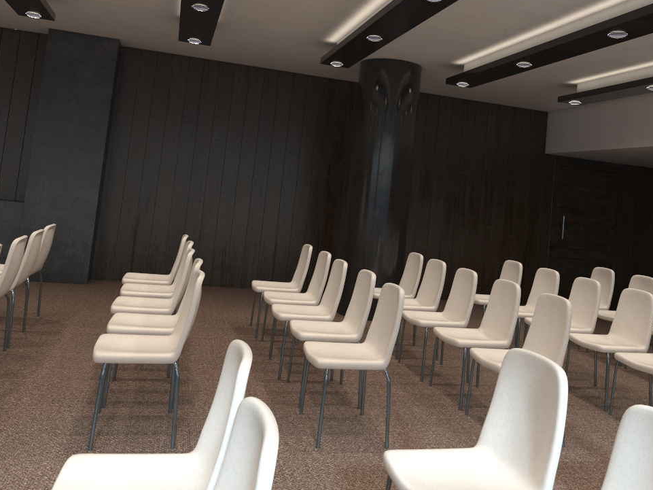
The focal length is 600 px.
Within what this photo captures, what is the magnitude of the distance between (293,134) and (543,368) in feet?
21.9

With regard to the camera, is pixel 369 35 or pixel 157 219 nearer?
pixel 369 35

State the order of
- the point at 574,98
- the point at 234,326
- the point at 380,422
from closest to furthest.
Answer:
the point at 380,422, the point at 234,326, the point at 574,98

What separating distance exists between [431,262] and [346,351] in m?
2.38

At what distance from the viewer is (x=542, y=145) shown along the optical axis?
9.61 m

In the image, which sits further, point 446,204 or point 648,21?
point 446,204

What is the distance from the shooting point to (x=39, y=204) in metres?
7.45

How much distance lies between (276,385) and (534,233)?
21.2ft

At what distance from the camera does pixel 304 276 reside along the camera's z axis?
19.6ft

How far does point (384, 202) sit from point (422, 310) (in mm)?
1825

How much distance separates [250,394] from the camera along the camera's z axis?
4.34 m

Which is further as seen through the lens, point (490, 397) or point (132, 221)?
point (132, 221)

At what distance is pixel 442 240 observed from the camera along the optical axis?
9313mm

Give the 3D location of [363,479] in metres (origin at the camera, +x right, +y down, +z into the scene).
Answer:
(0.19, 1.18, 3.27)

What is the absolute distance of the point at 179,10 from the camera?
585cm

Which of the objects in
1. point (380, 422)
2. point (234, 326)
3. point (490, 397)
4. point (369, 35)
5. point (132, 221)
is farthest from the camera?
point (132, 221)

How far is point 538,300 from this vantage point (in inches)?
170

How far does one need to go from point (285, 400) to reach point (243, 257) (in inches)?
175

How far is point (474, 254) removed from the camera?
9483 mm

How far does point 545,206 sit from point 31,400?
8.12 metres

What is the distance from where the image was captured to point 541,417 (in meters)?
2.31

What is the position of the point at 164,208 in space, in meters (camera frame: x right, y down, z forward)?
(-2.21, -0.50, 8.21)

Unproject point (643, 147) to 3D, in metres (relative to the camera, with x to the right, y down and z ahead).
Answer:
(4.14, -1.26, 7.62)
